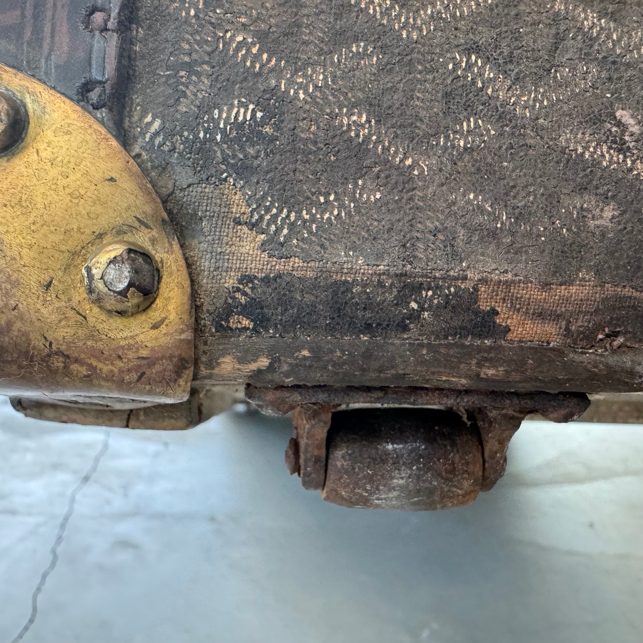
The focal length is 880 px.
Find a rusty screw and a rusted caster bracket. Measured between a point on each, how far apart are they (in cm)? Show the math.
Rusty screw: at (122, 280), depth: about 11.7 cm
Rusted caster bracket: at (405, 440), depth: about 14.6 cm
Gap in the image plane: about 4.8 cm
Depth gap = 14.6 - 11.7 = 2.9 cm
Straight-line distance = sqrt(gap in the image plane^2 + depth gap^2) = sqrt(4.8^2 + 2.9^2) = 5.6 cm
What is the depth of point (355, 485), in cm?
14.6
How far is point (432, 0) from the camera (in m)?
0.13
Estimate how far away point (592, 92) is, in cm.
13.0
